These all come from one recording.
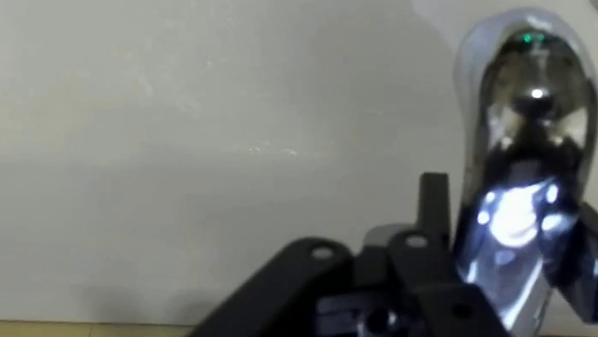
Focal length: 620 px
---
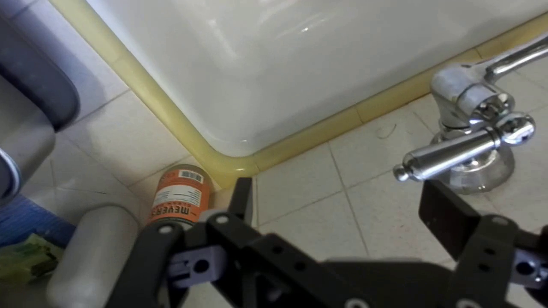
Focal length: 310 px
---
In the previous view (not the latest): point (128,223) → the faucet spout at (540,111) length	35.9 cm
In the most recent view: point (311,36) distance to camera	40.0 cm
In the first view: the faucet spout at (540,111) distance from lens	13.3 cm
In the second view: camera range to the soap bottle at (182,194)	36.7 cm
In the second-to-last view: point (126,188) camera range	48.5 cm
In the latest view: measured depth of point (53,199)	43.2 cm
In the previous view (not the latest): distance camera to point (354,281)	11.4 cm
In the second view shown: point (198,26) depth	37.8 cm
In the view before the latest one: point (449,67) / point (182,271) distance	26.0 cm
